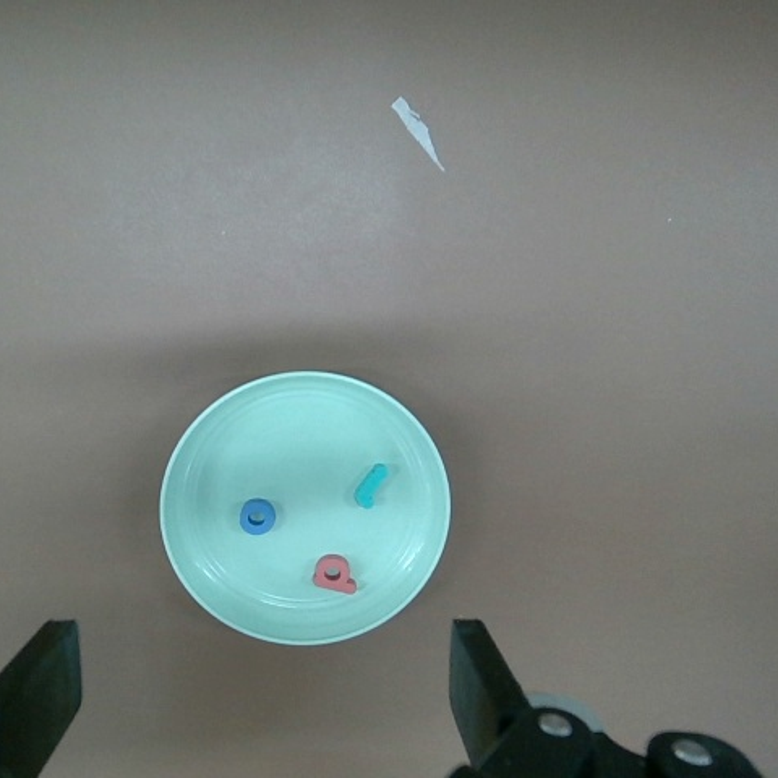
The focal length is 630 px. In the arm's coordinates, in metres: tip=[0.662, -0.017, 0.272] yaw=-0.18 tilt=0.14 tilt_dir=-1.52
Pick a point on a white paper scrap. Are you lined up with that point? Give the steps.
White paper scrap: at (407, 114)
Going straight down, the gripper lands at: (277, 398)
Offset right in the image ≈ 0.090 m
Offset up in the image ≈ 0.184 m
Image right, in the arm's axes = (cos(yaw), sin(yaw)) = (cos(-0.18), sin(-0.18)) = (0.984, -0.179)
Image up, in the arm's axes = (-sin(yaw), cos(yaw)) = (0.179, 0.984)
Move = offset right * image right + offset up * image up = 0.090 * (0.984, -0.179) + 0.184 * (0.179, 0.984) = (0.121, 0.165) m
Goal = tip + move = (0.662, -0.017) + (0.121, 0.165) = (0.783, 0.148) m
Length of the move = sqrt(0.121^2 + 0.165^2) = 0.205 m
Lined up (within 0.02 m)? 0.205 >= 0.02, so no
